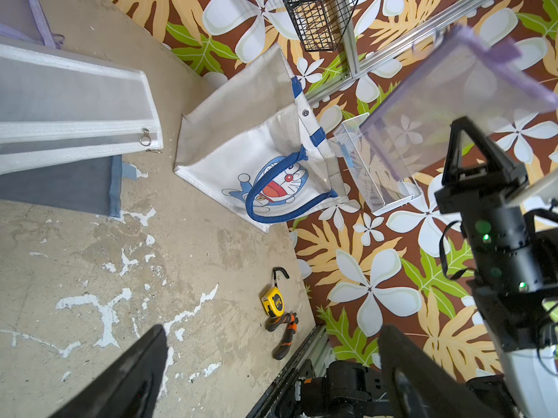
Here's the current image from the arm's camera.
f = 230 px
Query: So how far away from us is pixel column 419, row 339 in this picture (centimetres)?
Result: 68.4 cm
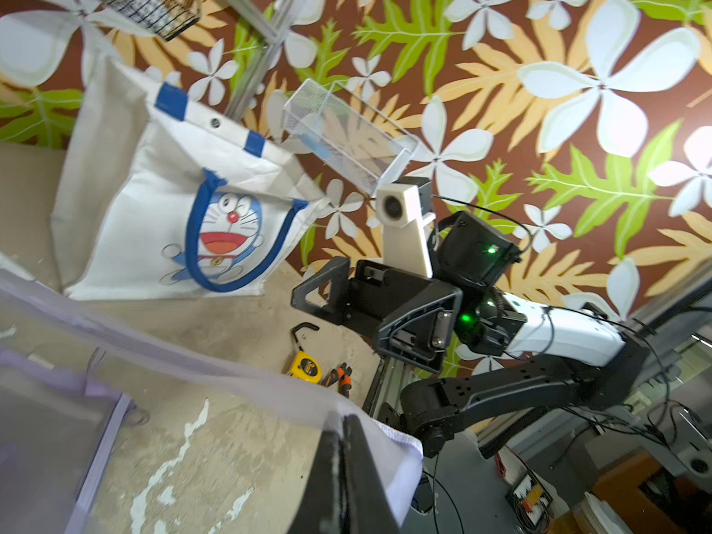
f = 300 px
Query: So how far away from us is pixel column 22, row 29 in this picture (centimetres)?
Result: 39.3 cm
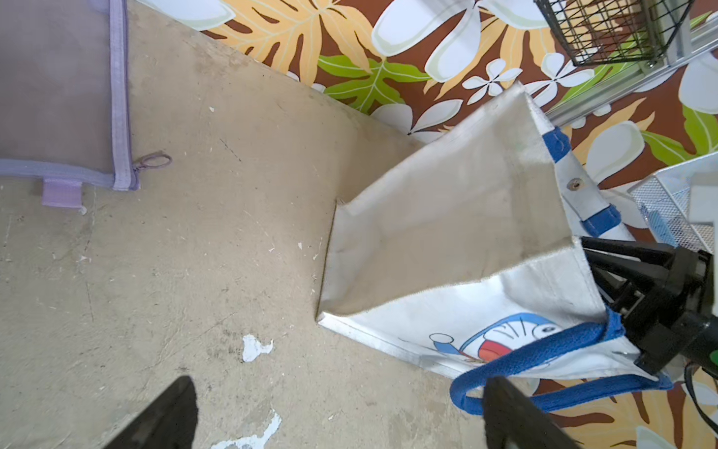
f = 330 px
Query: So how far away from us is pixel column 15, row 327 in this picture (centimetres)?
Result: 18.8 cm
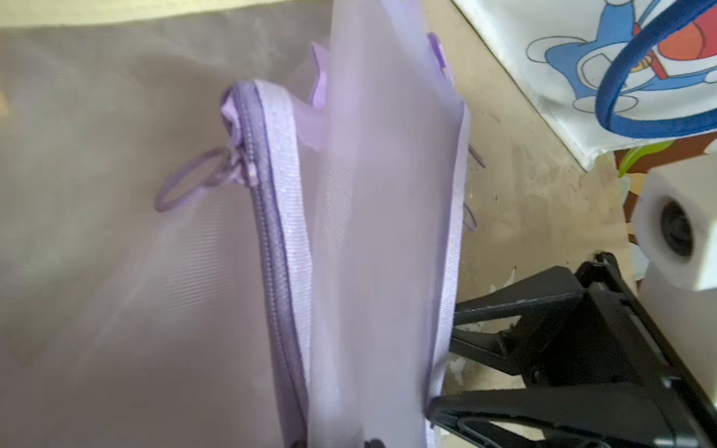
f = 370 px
Query: So how far away from us is pixel column 159, row 331 in this picture (centimetres)?
Result: 10.2 cm
